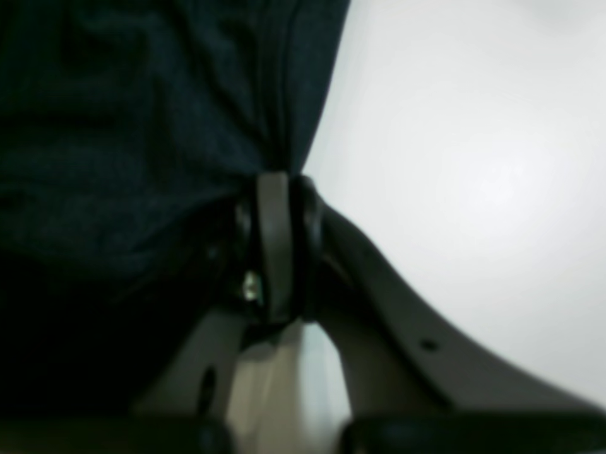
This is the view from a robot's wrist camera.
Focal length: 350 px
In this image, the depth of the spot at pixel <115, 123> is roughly 4.3 in.
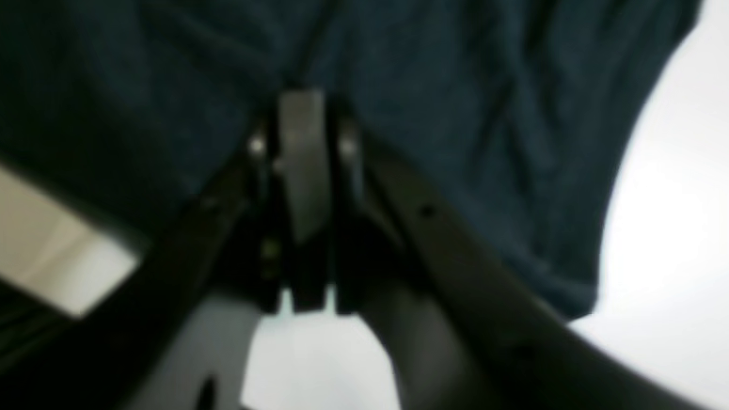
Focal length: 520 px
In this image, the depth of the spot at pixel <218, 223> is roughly 3.1 in.
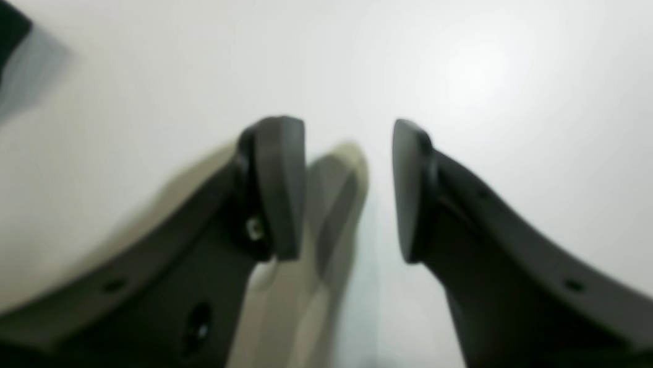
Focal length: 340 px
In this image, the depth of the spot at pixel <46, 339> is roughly 1.7 in.
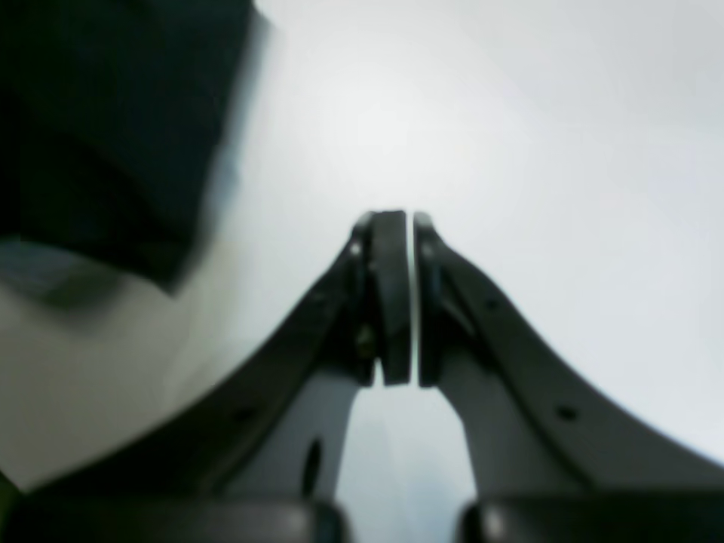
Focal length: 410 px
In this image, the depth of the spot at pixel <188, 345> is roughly 7.6 in.
